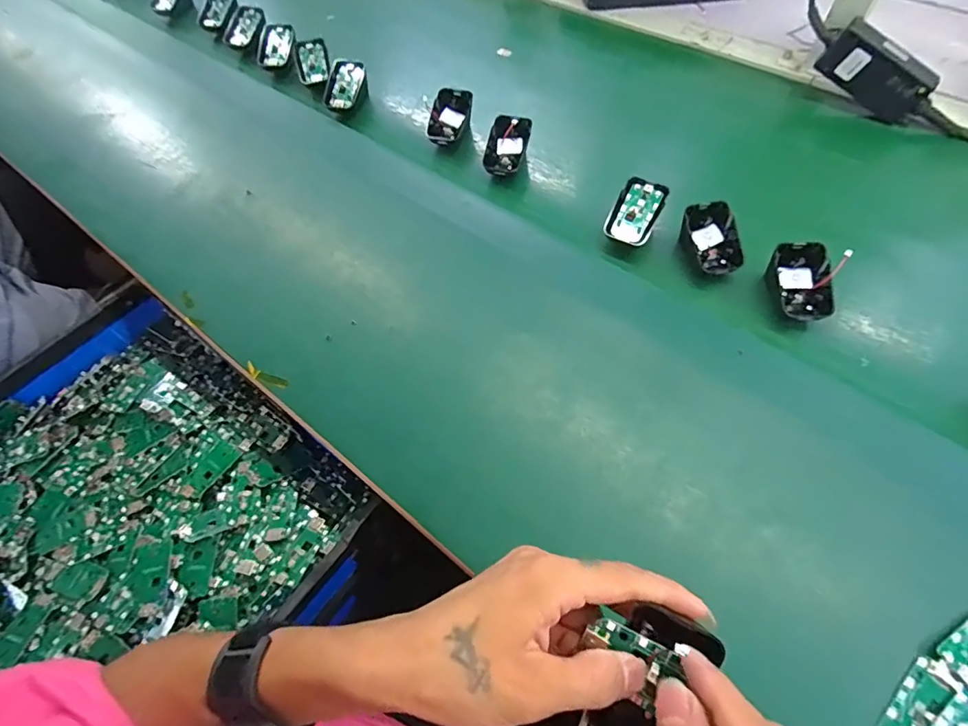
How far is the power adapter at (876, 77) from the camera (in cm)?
53.8
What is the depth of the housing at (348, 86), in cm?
62.8
